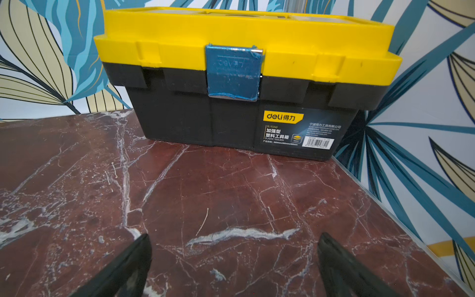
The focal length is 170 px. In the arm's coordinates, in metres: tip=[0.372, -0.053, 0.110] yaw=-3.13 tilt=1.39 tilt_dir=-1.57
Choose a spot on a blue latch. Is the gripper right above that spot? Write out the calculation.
Blue latch: at (232, 74)
Spot straight below the gripper: (231, 295)
Offset right in the image ≈ -0.004 m
Offset up in the image ≈ 0.164 m
Image right, in the arm's axes = (cos(yaw), sin(yaw)) = (cos(-3.13), sin(-3.13)) = (-1.000, -0.012)
Image up, in the arm's axes = (-sin(yaw), cos(yaw)) = (0.012, -1.000)
Move = offset right · image right + offset up · image up = -0.004 · (-1.000, -0.012) + 0.164 · (0.012, -1.000) = (0.006, -0.164) m
New position = tip + move = (0.372, -0.053) + (0.006, -0.164) = (0.378, -0.217) m
Length of the move = √(0.006² + (-0.164)²) = 0.164 m
Lined up (within 0.02 m)? 0.164 ≥ 0.02, so no
